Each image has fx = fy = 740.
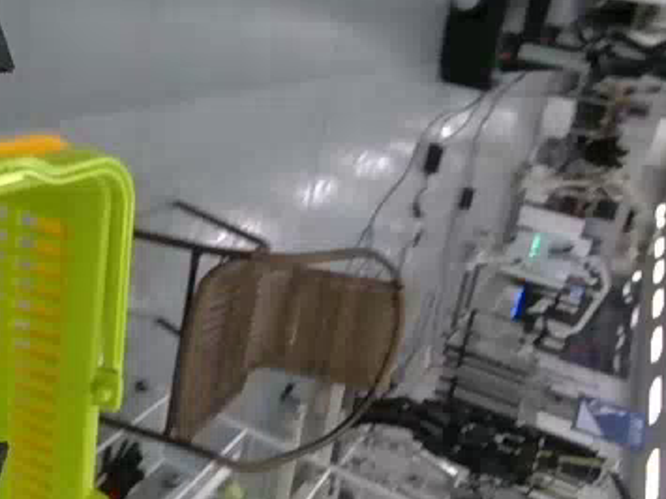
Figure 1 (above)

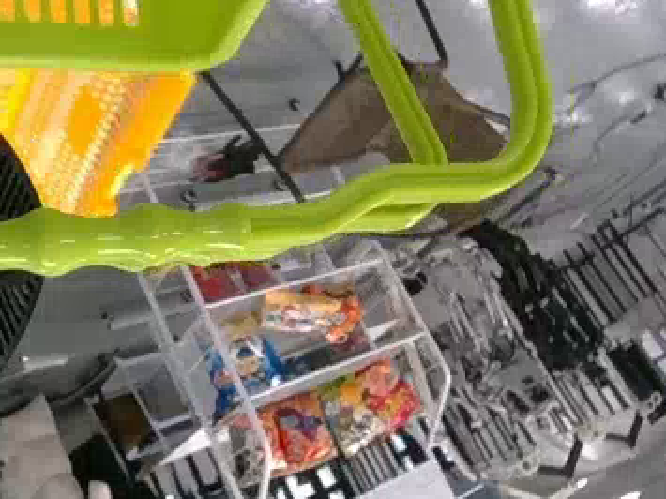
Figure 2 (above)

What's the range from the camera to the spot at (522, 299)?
4.69 m
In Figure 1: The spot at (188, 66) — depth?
2.01 m
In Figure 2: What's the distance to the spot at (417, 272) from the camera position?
5.26 m
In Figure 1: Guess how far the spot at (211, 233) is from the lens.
2.37 m
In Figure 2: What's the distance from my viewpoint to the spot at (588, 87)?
3.92 m
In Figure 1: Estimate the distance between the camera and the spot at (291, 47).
2.55 m
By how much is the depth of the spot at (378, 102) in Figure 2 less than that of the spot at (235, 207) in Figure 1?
0.49 m
